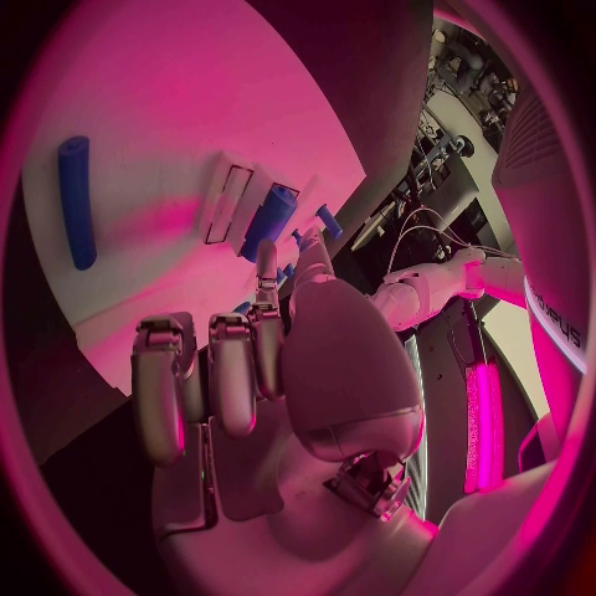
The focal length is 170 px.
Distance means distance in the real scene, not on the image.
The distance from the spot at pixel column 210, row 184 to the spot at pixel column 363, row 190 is 33.8 cm.
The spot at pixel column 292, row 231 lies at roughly 22.1 cm from the camera.
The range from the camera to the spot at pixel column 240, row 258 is 18.8 cm.
